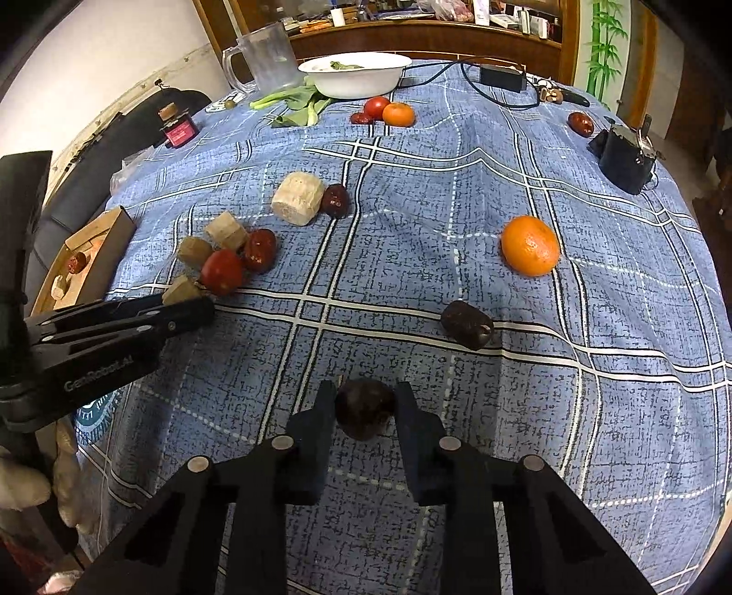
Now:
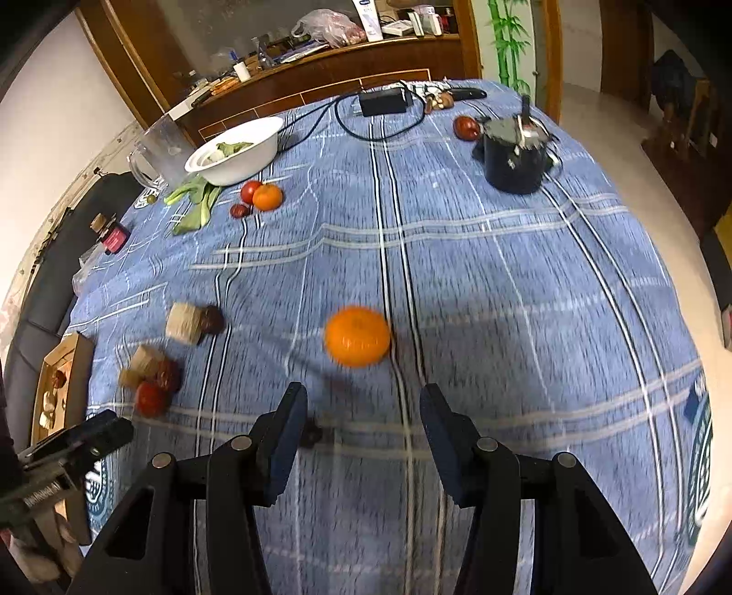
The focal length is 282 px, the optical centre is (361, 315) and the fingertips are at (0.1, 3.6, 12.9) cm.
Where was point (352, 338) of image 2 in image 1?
[537, 241]
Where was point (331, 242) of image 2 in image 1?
[486, 164]
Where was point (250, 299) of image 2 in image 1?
[387, 192]
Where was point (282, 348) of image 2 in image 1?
[434, 243]
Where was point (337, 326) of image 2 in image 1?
[520, 227]
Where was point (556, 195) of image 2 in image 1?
[653, 202]
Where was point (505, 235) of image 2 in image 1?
[620, 216]
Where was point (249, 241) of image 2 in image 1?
[385, 143]
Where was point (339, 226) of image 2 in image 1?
[489, 156]
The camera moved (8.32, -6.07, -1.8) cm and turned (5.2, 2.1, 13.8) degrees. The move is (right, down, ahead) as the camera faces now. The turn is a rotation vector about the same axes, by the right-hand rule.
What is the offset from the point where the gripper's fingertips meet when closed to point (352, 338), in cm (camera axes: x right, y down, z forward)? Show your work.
In image 1: (537, 241)
Lens distortion: too large to triangulate
Depth by eye ≈ 14.9 cm
Right of the camera = (x - centre x) * depth / focal length = (352 - 361) * 14.9 / 282 = -0.5 cm
Down from the camera = (y - centre y) * depth / focal length = (338 - 315) * 14.9 / 282 = 1.2 cm
Offset = (right, down, depth) - fingertips = (-0.5, 1.2, 14.9) - (0.1, 3.6, 12.9) = (-0.6, -2.4, 2.0) cm
Between the fingers? no
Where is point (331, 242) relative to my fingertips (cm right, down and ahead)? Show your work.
In image 1: (486, 164)
Lens distortion: too large to triangulate
Depth by eye ≈ 20.7 cm
Right of the camera ≈ -2.3 cm
Down from the camera ≈ -5.5 cm
Offset = (right, down, depth) - fingertips = (-2.3, -5.5, 20.7) - (0.1, 3.6, 12.9) = (-2.4, -9.1, 7.8) cm
Between the fingers? no
